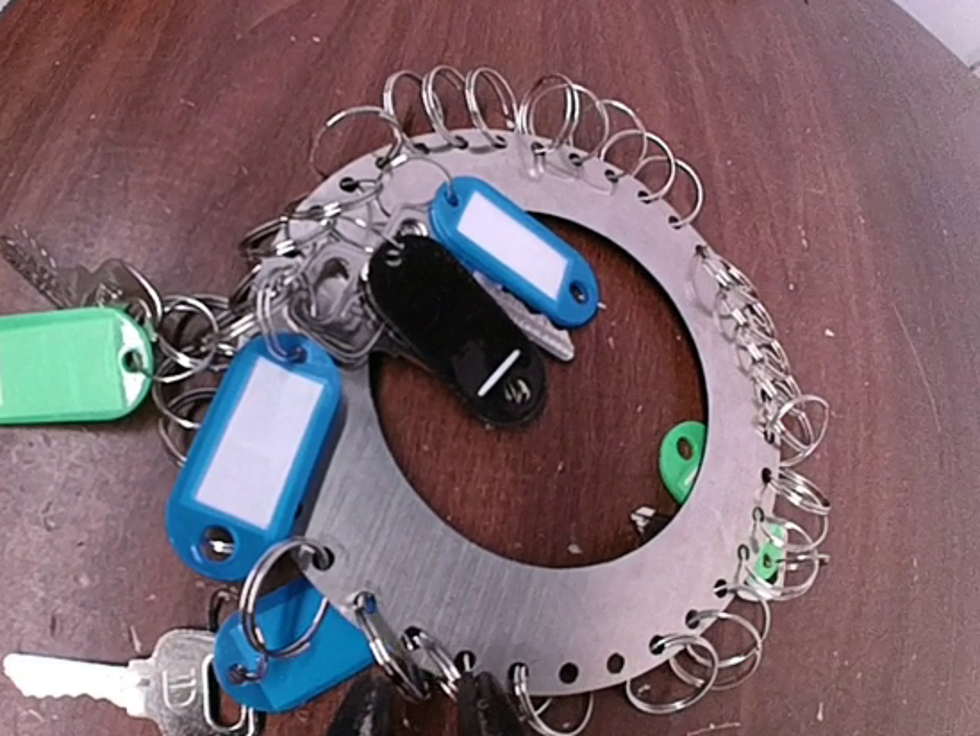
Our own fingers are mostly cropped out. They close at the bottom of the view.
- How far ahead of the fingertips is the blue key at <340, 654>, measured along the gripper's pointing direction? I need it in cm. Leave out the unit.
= 1.1
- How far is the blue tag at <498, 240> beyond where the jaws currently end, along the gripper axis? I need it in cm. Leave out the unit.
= 7.3
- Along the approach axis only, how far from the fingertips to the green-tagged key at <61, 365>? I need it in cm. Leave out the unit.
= 3.4
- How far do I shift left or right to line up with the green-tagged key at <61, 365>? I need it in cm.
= 7.1 left
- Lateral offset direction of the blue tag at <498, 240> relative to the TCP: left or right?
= right
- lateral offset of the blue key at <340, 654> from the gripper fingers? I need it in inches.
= 0.6 left
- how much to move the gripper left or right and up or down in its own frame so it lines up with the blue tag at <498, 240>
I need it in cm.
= 1.7 right; 6.1 up
